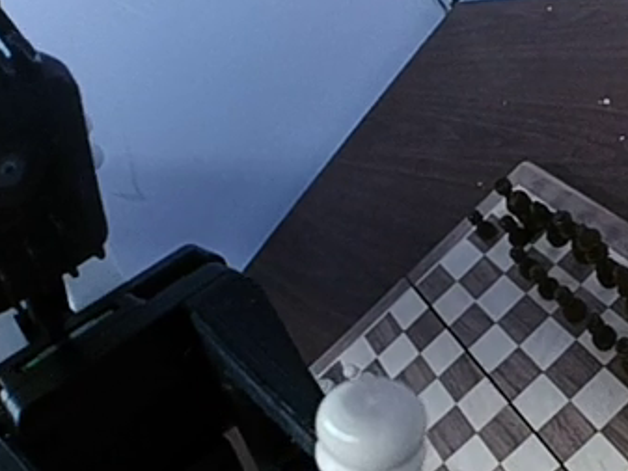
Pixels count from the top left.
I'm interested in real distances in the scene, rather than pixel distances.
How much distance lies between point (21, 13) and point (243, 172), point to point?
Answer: 0.347 meters
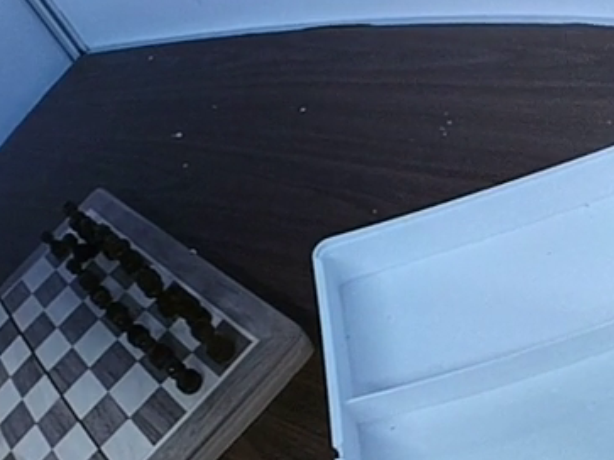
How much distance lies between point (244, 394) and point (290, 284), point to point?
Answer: 0.096 meters
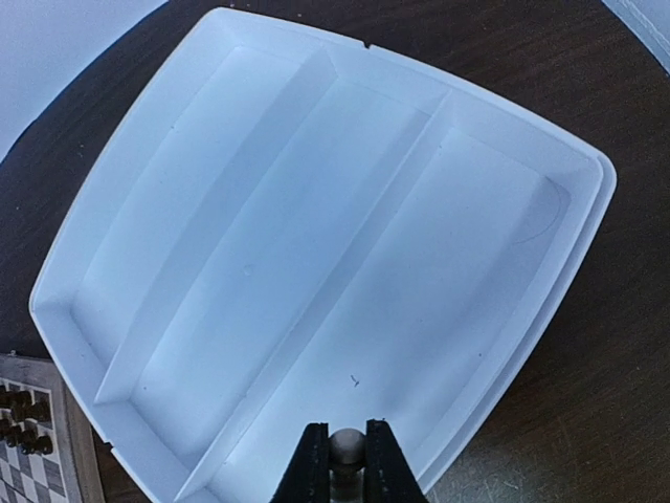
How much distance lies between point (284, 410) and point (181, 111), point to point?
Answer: 0.217 meters
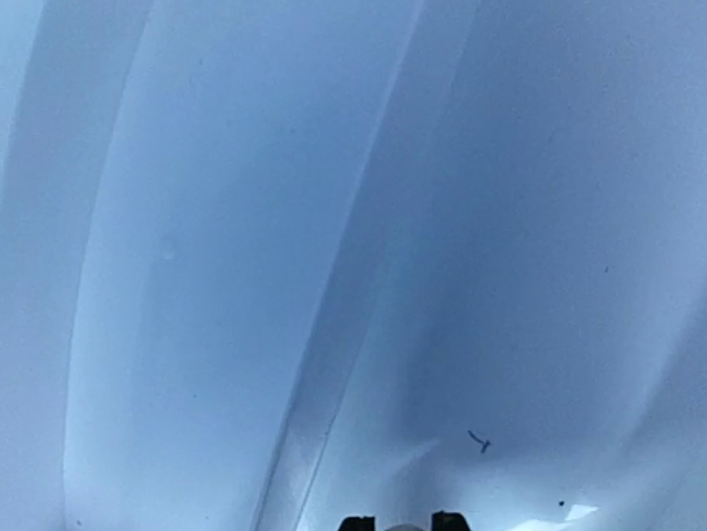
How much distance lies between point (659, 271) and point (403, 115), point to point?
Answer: 0.059 meters
